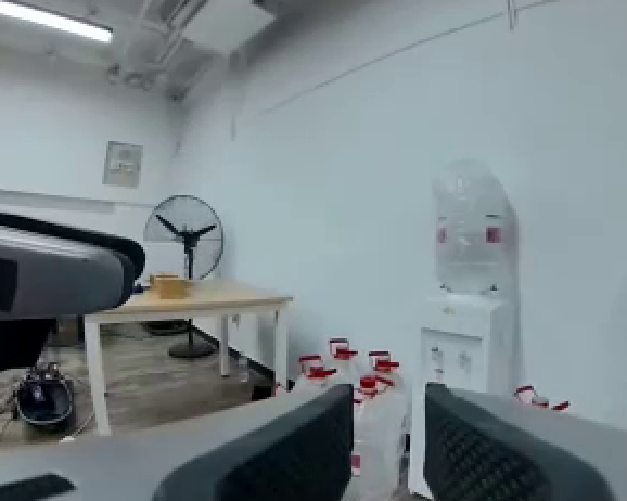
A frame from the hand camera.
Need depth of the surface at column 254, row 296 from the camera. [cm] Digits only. 174
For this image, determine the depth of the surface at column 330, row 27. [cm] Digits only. 202
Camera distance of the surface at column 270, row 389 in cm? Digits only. 224
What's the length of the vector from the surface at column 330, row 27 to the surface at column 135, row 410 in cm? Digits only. 278
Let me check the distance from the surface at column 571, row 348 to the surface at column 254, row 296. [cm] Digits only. 147
